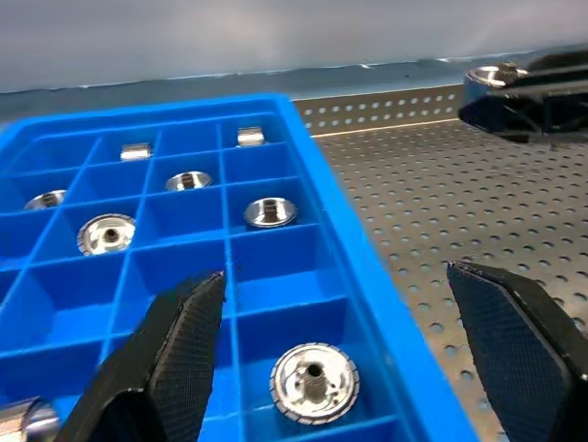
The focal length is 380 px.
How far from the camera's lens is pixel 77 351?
154 millimetres

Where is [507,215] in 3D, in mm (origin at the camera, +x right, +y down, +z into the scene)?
(168, -4, 296)

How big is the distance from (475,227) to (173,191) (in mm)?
219

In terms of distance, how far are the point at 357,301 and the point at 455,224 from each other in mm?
171

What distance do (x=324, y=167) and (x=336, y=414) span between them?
136mm

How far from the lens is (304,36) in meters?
0.553

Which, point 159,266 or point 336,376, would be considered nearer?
point 336,376

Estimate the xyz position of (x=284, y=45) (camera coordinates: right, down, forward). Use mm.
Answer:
(-14, -257, 557)

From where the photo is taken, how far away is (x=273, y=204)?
241 millimetres

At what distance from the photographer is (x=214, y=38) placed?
54.0cm

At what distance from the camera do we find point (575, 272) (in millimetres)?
243

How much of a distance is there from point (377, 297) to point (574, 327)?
0.079 meters

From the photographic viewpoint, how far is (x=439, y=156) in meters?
0.382

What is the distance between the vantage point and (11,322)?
17.0cm

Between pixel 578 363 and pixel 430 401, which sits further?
pixel 430 401

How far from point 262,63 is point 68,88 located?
0.283 metres

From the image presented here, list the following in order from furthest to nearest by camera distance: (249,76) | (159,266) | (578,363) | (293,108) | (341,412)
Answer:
(249,76), (293,108), (159,266), (341,412), (578,363)

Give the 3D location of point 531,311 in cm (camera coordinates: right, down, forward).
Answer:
(4.5, 1.7, 7.0)

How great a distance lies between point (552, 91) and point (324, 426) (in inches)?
6.26

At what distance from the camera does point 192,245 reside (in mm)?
203

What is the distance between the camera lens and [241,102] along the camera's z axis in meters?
0.324

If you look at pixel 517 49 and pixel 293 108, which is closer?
pixel 293 108

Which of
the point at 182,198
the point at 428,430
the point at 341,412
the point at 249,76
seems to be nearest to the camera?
the point at 428,430
